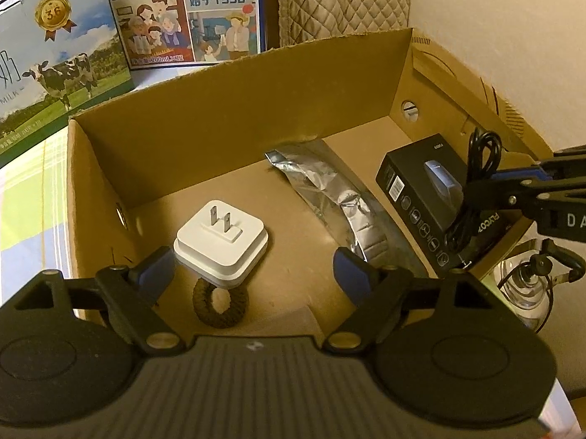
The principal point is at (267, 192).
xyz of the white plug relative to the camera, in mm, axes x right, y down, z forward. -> (-25, 48, 231)
